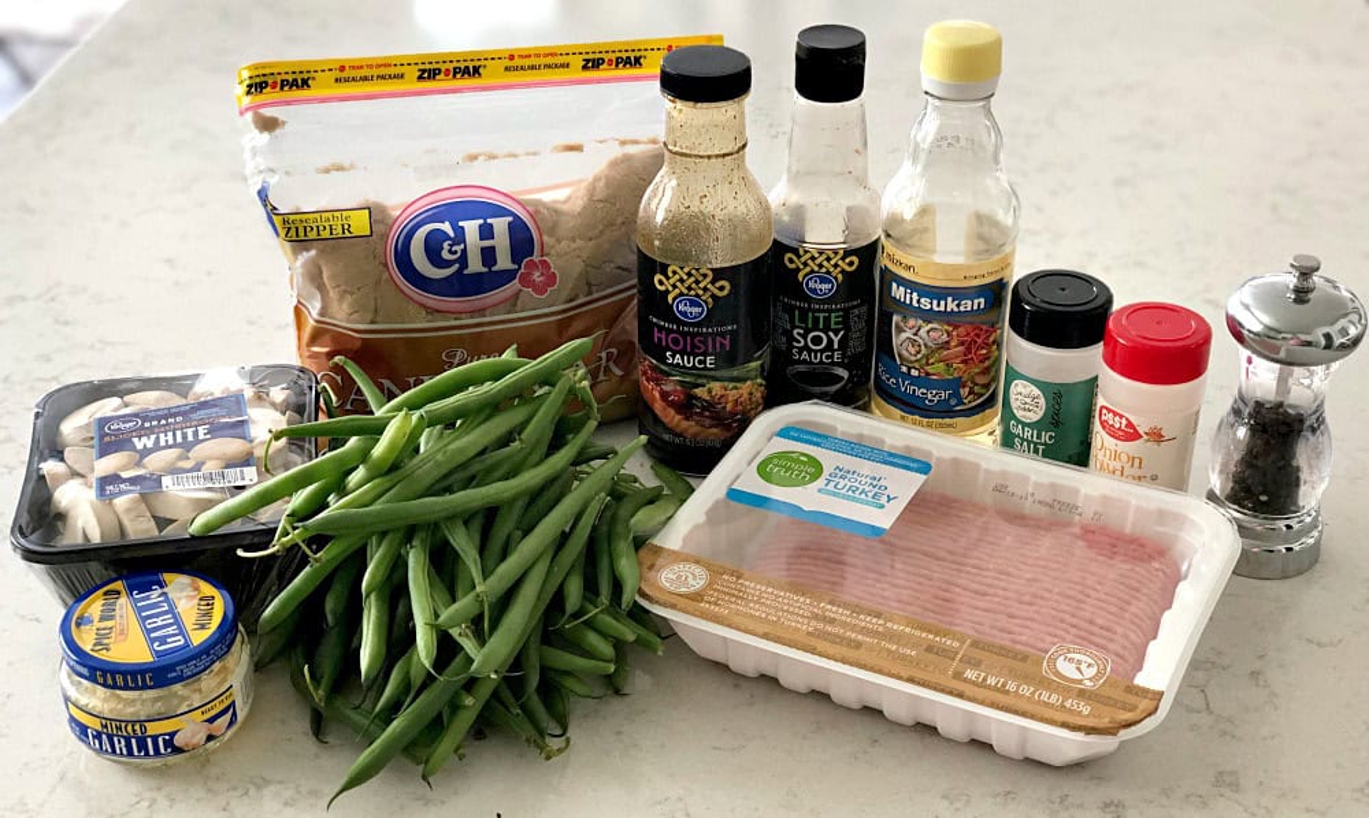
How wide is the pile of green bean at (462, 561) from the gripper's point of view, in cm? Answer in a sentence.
The real width of the pile of green bean at (462, 561) is roughly 18.1 cm.

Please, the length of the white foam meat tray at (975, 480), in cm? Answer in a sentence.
The actual length of the white foam meat tray at (975, 480) is close to 24.4 cm.

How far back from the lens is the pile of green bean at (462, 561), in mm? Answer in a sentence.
Seen from the camera, the pile of green bean at (462, 561) lies at a depth of 1013 mm.

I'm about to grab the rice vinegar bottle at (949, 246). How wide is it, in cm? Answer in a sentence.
The real-world width of the rice vinegar bottle at (949, 246) is close to 5.9 cm.

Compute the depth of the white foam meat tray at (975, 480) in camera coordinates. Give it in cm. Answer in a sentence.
The camera is separated from the white foam meat tray at (975, 480) by 109.8 cm.

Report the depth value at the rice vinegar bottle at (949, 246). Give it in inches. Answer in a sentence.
The rice vinegar bottle at (949, 246) appears at a camera distance of 44.4 in.

